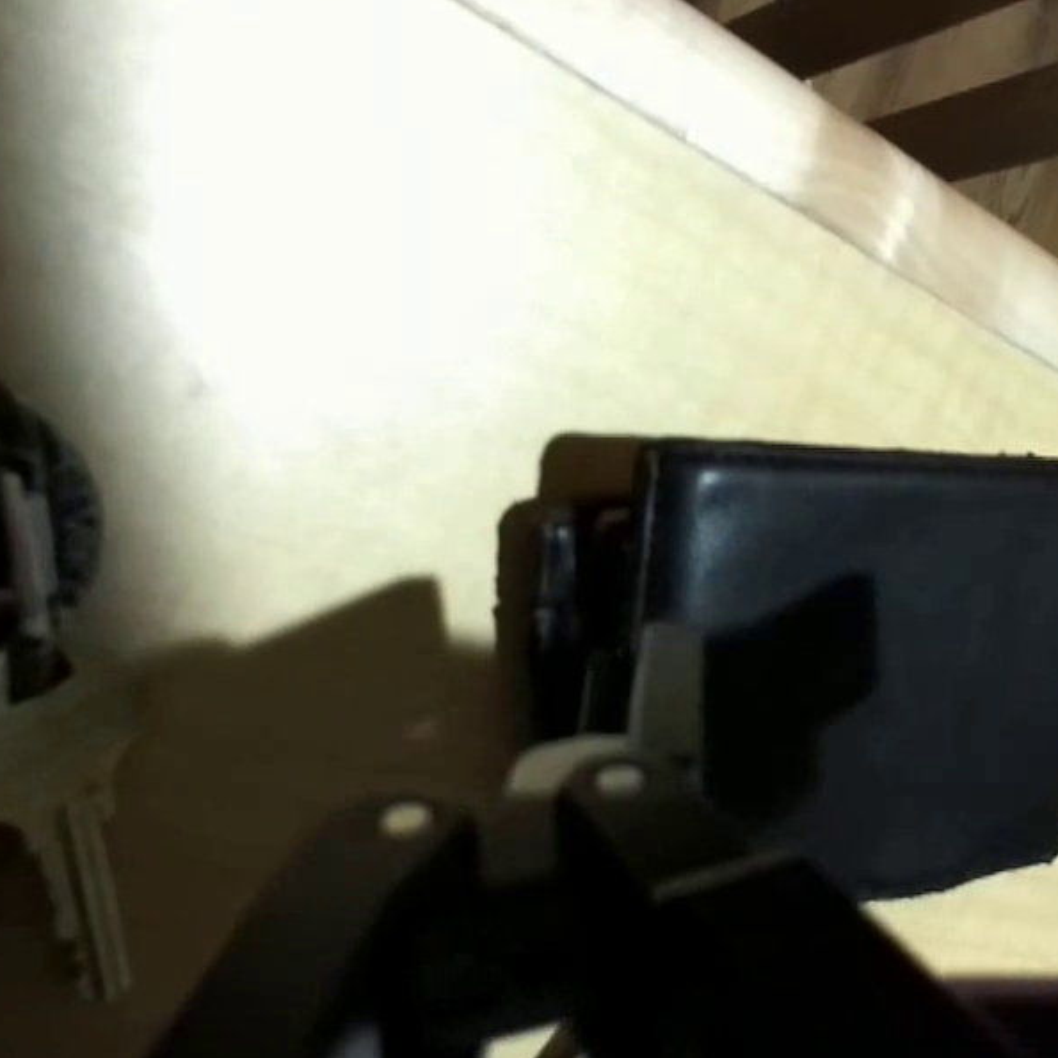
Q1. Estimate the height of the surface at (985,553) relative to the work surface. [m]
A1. 0.037 m

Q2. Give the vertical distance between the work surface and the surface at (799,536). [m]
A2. 0.033 m

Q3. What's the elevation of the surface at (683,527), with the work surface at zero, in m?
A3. 0.032 m

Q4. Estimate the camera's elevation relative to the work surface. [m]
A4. 0.196 m

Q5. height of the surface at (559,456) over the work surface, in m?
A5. 0.000 m

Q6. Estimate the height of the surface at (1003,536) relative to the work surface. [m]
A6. 0.037 m

